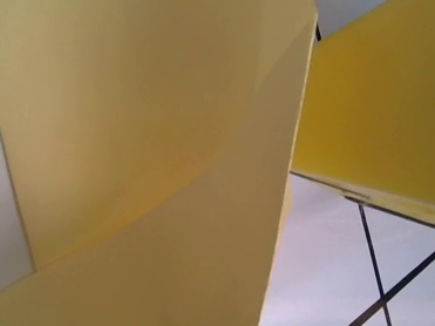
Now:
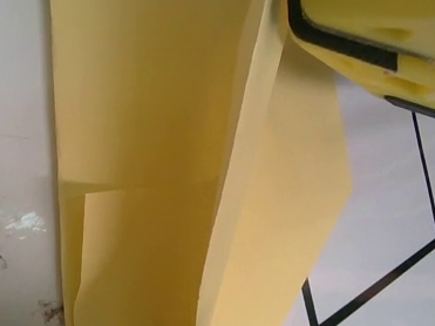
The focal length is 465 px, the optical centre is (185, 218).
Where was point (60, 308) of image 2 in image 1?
out of view
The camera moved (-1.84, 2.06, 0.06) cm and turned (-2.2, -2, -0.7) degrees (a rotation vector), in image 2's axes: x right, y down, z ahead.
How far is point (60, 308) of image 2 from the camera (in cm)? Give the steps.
In image 1: out of view, so can't triangulate
Estimated depth ≈ 8.7 cm
